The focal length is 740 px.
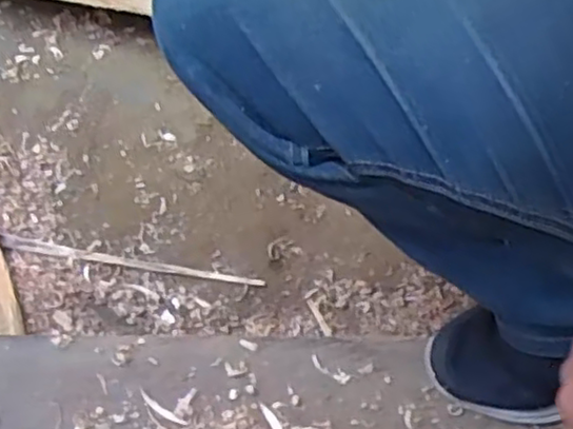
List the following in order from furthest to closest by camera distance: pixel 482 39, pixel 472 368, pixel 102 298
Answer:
pixel 102 298, pixel 472 368, pixel 482 39

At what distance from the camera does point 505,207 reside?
36.2 centimetres

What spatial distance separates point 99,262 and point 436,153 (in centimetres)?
64.4

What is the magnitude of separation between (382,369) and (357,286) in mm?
232

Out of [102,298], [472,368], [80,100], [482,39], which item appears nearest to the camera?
[482,39]

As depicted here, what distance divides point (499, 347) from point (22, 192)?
2.153ft

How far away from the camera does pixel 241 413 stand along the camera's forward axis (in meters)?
0.591

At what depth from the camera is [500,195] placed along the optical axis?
0.359 meters

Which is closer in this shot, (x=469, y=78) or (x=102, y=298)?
(x=469, y=78)

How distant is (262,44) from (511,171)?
0.130 metres

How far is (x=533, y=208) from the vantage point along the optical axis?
0.359 m

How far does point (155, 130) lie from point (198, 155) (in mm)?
71

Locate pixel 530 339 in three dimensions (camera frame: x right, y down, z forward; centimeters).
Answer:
(17.7, 9.1, 54.0)

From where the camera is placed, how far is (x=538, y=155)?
0.348m

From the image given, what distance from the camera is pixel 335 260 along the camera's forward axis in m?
0.865

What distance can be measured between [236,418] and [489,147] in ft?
1.109

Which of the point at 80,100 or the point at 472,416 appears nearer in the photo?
the point at 472,416

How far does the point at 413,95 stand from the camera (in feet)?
1.136

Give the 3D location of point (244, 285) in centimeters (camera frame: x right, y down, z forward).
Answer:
(-5.0, 8.5, 87.8)

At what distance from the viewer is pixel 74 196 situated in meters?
0.957

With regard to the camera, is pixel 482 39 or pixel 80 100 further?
pixel 80 100

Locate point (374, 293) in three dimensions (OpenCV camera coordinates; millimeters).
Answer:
(100, 91, 845)

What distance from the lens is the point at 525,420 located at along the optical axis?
1.946 feet
